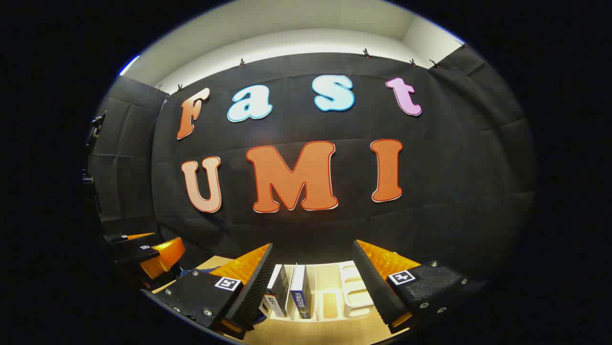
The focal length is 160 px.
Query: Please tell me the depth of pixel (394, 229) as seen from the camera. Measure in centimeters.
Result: 67.4 centimeters
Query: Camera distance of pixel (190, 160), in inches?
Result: 24.7 inches
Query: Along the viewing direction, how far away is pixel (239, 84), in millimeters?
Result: 620 millimeters
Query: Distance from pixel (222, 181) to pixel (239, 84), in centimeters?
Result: 58.2 centimeters
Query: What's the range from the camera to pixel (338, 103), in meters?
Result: 0.643 meters
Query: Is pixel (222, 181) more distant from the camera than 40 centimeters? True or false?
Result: true
